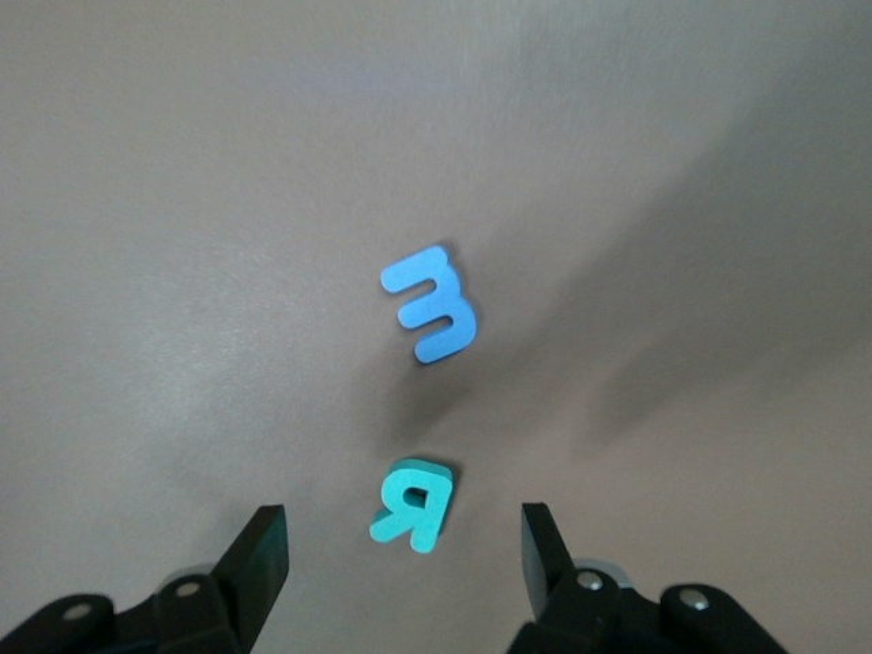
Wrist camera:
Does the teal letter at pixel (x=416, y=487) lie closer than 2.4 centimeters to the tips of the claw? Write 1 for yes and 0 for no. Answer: 0
